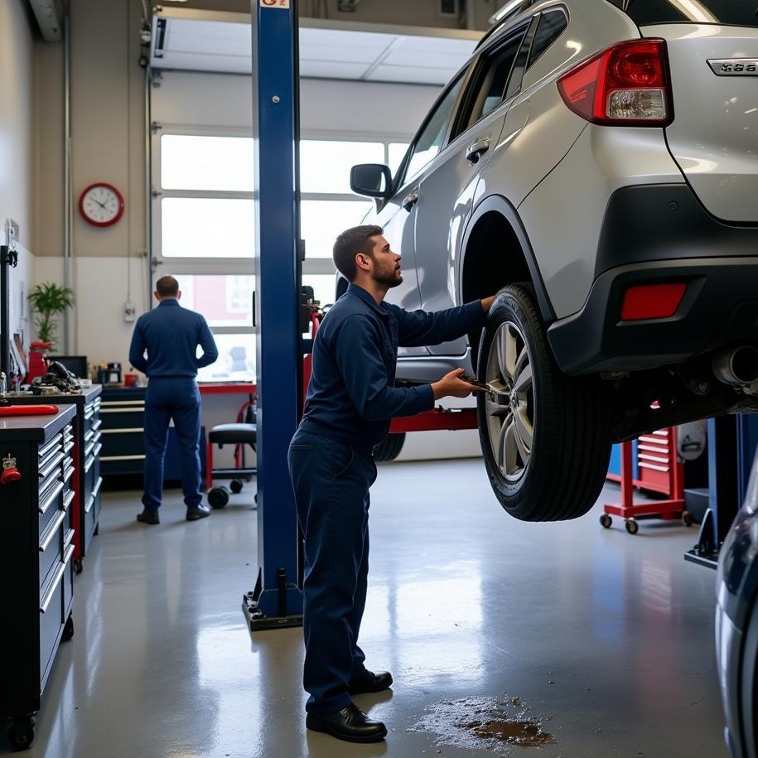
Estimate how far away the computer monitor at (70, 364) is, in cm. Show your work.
Edges: (48, 358), (87, 358)
Actual span ≈ 32.4 cm
Span in pixels = 87 - 48 = 39 px
Focal length ≈ 930 px
Distance = focal length * actual span / span in pixels = 930 * 32.4 / 39 = 772.6 cm
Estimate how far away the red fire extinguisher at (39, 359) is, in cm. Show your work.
Edges: (35, 340), (31, 384)
Actual span ≈ 30.7 cm
Span in pixels = sqrt((35 - 31)^2 + (384 - 340)^2) = 44 px
Distance = focal length * actual span / span in pixels = 930 * 30.7 / 44 = 648.9 cm
